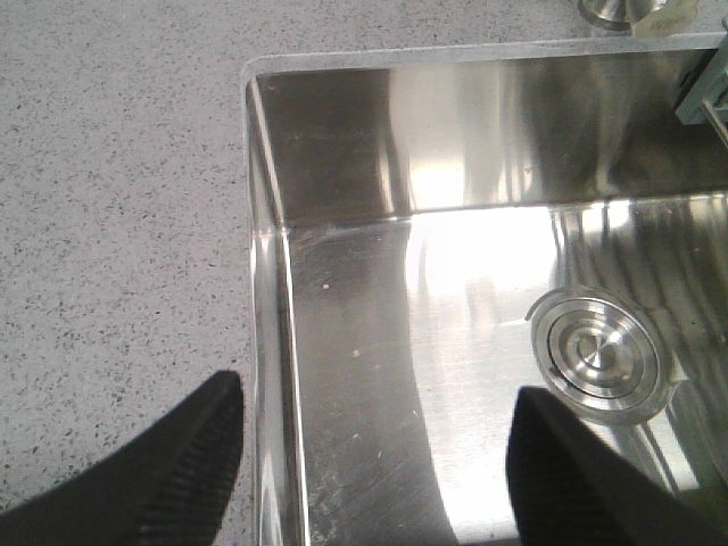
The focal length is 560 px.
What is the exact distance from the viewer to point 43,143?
0.34 meters

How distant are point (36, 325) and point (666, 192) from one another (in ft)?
1.84

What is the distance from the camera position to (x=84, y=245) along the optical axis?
305 mm

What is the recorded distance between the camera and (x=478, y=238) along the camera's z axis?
429 mm

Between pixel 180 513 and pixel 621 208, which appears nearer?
pixel 180 513

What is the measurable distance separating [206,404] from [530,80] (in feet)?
1.36

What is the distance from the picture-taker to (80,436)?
25.3 cm

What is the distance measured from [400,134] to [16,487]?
369mm

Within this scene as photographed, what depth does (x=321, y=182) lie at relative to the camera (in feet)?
1.72

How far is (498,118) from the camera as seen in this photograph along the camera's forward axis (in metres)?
0.48

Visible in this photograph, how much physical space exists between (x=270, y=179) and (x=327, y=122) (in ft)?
0.26

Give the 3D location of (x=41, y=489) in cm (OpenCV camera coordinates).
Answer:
(-13.0, 10.4, 24.1)

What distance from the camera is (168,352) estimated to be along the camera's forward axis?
0.28 m

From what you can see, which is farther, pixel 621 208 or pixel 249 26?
pixel 621 208

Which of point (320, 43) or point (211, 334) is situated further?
point (320, 43)

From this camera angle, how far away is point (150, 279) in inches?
11.66

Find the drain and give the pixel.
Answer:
(597, 354)

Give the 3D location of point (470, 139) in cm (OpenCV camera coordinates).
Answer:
(11.0, -9.6, 50.5)
